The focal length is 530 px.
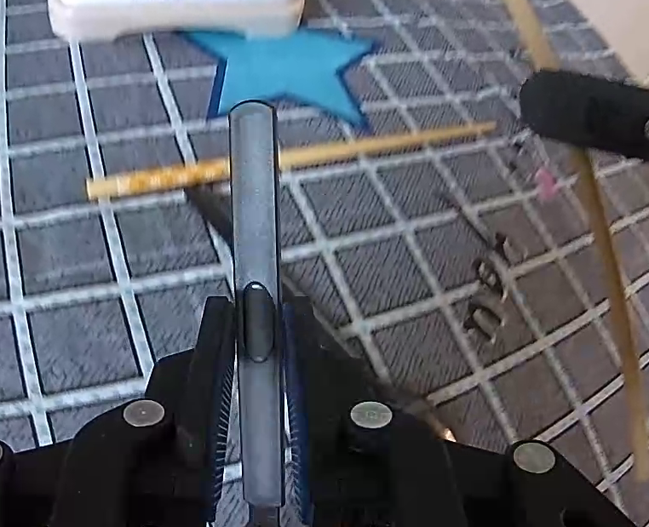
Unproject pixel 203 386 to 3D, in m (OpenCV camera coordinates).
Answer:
(-0.021, 0.023, 0.092)

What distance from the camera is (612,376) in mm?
243

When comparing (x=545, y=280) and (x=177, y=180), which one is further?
(x=545, y=280)

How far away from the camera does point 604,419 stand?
0.751 feet

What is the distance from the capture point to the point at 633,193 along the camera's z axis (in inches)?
12.88

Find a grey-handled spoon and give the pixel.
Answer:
[255,192]

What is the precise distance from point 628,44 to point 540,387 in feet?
3.874

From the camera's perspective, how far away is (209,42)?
27.9 centimetres

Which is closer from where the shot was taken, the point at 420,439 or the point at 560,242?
the point at 420,439

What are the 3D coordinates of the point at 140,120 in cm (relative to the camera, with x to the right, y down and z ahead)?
(-8.9, -6.8, 23.7)

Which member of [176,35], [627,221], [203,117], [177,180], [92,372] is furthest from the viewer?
[627,221]

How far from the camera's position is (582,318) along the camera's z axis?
10.09 inches

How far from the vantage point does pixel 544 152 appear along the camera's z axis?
315 millimetres

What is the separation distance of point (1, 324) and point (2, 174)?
73 millimetres

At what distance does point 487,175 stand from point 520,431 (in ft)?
0.472

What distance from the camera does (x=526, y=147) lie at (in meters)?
0.313

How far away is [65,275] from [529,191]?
24.9 cm

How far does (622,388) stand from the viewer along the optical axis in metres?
0.241
